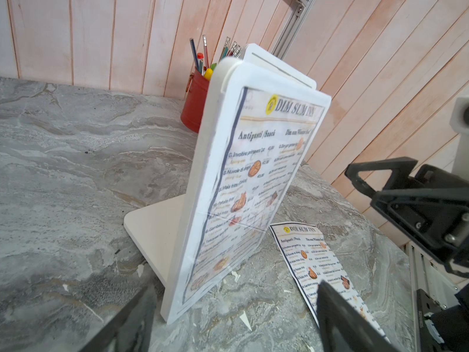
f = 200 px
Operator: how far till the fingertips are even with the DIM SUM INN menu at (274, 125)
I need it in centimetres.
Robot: 7.9 cm
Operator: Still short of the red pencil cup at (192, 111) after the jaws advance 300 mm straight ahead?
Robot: Yes
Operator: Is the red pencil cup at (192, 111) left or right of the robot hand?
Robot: Left
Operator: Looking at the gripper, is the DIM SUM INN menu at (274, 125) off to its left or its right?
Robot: Right
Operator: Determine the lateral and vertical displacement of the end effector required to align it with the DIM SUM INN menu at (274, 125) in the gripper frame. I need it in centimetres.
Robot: Right by 2.8 cm, up by 5.7 cm
